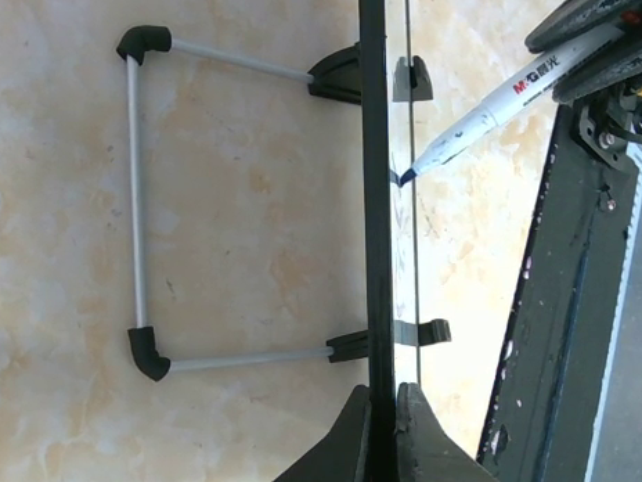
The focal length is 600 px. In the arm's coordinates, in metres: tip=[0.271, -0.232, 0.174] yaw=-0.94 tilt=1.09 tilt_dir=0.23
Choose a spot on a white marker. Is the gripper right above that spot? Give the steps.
White marker: pixel (555, 64)
Going straight down, the gripper lands at: (182, 386)
Offset right in the picture ≈ 0.050 m
Offset up in the picture ≈ 0.097 m
Picture right, in the arm's axes = (cos(yaw), sin(yaw)) = (cos(-0.94), sin(-0.94)) = (0.590, -0.808)
Picture up, in the arm's axes = (-sin(yaw), cos(yaw)) = (0.808, 0.590)
Move = offset right × picture right + offset up × picture up = 0.050 × (0.590, -0.808) + 0.097 × (0.808, 0.590) = (0.108, 0.017) m
Goal = tip + move = (0.271, -0.232) + (0.108, 0.017) = (0.379, -0.215) m
Length of the move = √(0.108² + 0.017²) = 0.109 m
Lined up (within 0.02 m)? 0.109 ≥ 0.02, so no
